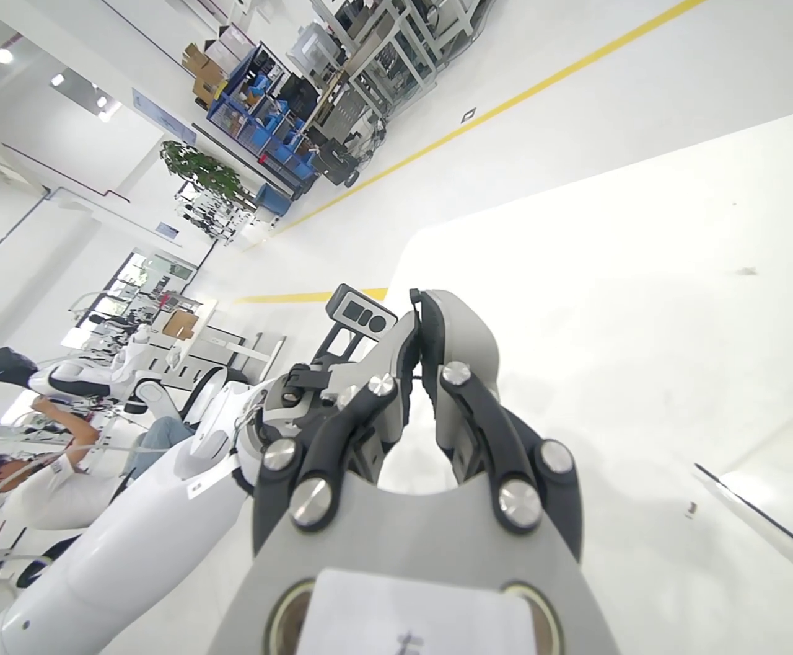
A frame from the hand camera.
If the green leafy plant @ column 183, row 160 were nudged toward the picture's centre line, which way would it travel, right or left?
right

Which side should I shove the green leafy plant @ column 183, row 160 from, right or left, so it slides out of the frame across the closer side edge?
right

